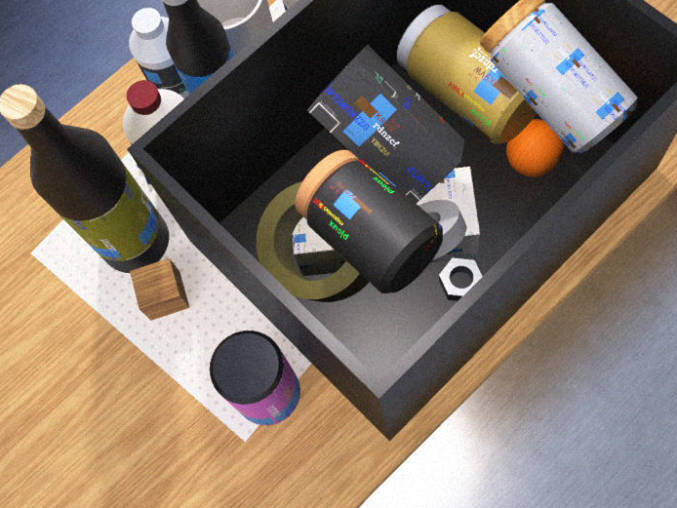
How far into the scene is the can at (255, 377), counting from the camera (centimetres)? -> 78.7 cm.
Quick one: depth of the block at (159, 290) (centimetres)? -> 90.8 cm.
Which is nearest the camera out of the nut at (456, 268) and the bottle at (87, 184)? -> The bottle.
